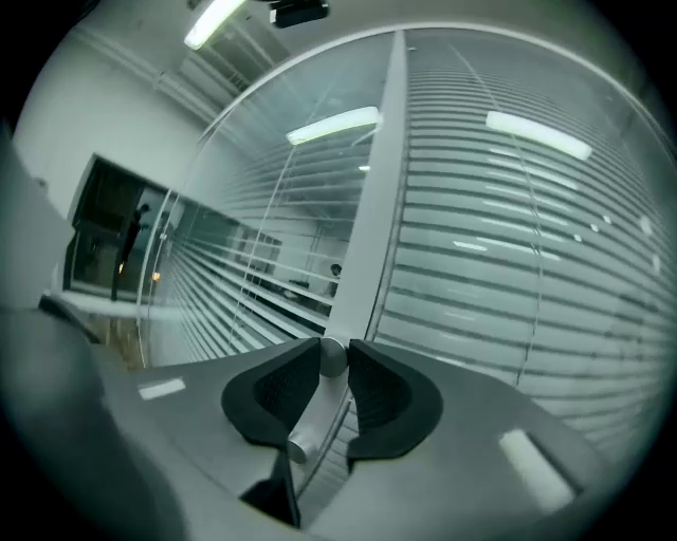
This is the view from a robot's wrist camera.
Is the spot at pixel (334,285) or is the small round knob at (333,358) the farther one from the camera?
the spot at pixel (334,285)
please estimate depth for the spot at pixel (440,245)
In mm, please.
131 mm
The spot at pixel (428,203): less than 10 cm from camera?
nope
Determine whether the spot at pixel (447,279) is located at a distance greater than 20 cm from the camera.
nope
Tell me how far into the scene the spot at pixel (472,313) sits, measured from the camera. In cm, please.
10.7 cm
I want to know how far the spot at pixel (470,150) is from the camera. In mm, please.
129 mm
